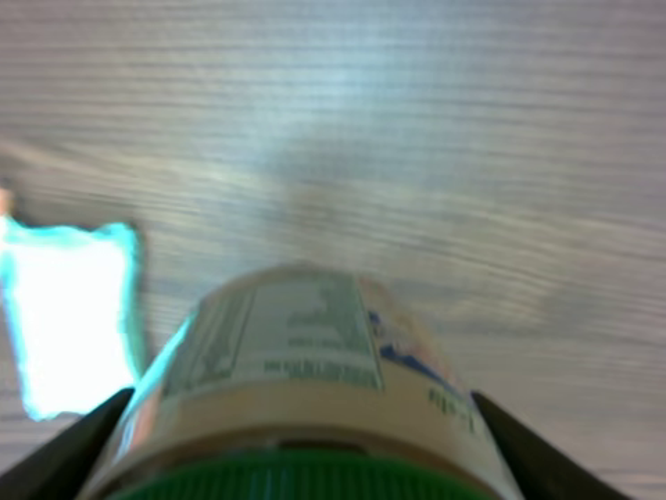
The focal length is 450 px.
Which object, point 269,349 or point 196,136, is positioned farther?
point 196,136

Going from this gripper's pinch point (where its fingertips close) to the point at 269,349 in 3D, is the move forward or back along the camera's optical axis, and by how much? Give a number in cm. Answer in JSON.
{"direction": "back", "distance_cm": 2.2}

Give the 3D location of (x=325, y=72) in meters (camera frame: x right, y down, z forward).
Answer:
(-0.004, -0.098, 0.248)

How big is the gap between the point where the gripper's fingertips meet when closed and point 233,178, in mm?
187

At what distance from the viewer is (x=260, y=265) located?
269 millimetres

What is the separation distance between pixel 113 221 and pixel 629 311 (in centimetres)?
31.8

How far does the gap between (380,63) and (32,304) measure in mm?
253

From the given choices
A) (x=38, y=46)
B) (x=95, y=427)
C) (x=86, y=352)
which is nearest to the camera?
(x=95, y=427)

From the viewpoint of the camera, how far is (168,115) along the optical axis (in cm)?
24.9

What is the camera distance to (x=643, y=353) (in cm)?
29.1

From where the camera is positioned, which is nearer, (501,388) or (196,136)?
(196,136)

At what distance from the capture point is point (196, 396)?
2.58 inches

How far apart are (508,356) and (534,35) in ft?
0.613

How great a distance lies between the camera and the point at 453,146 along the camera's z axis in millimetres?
259

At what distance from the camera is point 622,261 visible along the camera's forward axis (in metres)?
0.278

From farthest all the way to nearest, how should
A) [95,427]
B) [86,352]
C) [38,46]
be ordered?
[86,352], [38,46], [95,427]

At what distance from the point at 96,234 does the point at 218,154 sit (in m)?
0.088

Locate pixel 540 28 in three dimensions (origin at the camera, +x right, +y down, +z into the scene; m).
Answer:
(0.112, -0.120, 0.248)

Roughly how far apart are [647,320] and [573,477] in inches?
10.86

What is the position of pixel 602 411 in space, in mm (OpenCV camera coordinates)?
(173, 104, 298)

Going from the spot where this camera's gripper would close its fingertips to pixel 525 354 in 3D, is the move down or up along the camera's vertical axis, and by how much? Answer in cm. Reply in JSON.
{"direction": "down", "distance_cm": 3.1}

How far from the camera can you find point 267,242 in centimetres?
26.6

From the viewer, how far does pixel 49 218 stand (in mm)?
257

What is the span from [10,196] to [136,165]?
0.260 ft

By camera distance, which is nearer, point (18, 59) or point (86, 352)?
point (18, 59)

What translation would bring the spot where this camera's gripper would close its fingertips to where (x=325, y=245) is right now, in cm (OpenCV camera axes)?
(0.1, -3.7, 17.3)

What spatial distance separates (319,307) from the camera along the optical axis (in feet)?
0.276
